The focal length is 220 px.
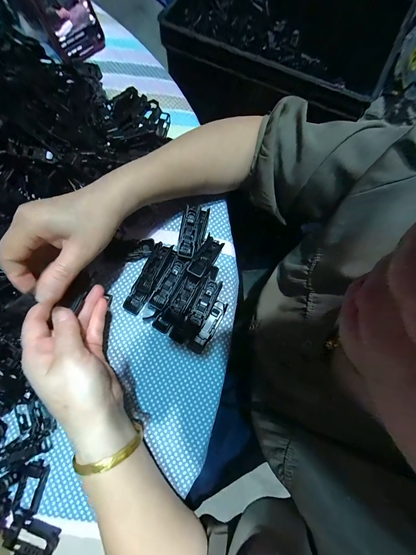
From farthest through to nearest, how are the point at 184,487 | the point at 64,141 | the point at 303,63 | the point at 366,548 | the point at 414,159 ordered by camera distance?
the point at 303,63 → the point at 64,141 → the point at 184,487 → the point at 414,159 → the point at 366,548

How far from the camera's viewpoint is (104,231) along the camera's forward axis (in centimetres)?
19.4

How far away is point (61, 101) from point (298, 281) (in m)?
0.36

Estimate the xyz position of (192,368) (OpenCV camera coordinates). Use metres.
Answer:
(-0.019, 0.107, 0.250)

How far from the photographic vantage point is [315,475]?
177 mm

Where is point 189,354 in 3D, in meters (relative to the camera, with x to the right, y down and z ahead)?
(-0.022, 0.092, 0.254)

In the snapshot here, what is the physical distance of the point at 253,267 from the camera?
0.49 m

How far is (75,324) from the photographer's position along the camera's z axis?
0.18 m

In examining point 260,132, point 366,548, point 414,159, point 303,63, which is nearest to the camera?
point 366,548

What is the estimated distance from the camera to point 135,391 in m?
0.24

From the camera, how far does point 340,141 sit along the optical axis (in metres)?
0.23

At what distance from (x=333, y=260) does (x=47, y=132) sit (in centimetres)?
33.4

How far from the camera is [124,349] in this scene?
0.812 ft

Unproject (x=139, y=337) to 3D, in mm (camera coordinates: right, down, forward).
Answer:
(-82, 72, 253)

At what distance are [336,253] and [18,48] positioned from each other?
19.14 inches

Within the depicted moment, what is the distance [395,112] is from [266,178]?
75.15 inches

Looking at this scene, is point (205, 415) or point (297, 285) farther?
point (297, 285)

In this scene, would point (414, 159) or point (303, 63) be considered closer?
point (414, 159)

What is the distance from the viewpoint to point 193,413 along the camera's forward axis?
0.24m

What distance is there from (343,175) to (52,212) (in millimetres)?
256

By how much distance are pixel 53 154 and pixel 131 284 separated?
16.7 cm

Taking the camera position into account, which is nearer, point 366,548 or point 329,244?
point 366,548

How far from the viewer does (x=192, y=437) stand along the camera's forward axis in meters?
0.23
